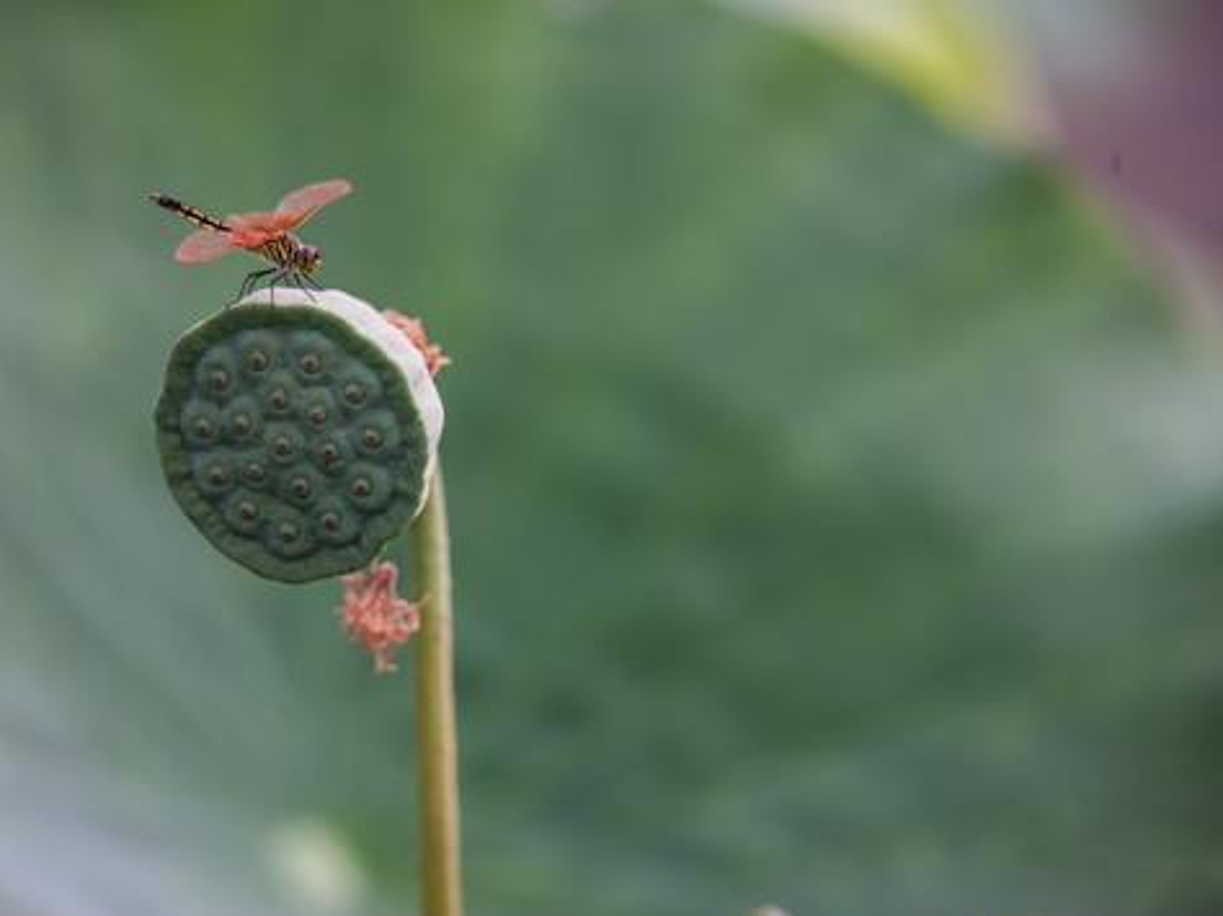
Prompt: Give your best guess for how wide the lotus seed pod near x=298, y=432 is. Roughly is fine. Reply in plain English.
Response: In reality, the lotus seed pod near x=298, y=432 is 8 centimeters wide.

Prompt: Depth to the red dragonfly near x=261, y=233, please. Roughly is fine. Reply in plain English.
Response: The red dragonfly near x=261, y=233 is at a depth of 64 centimeters.

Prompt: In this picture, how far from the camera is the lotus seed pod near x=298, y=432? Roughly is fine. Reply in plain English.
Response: Seen from the camera, the lotus seed pod near x=298, y=432 lies at a depth of 65 centimeters.

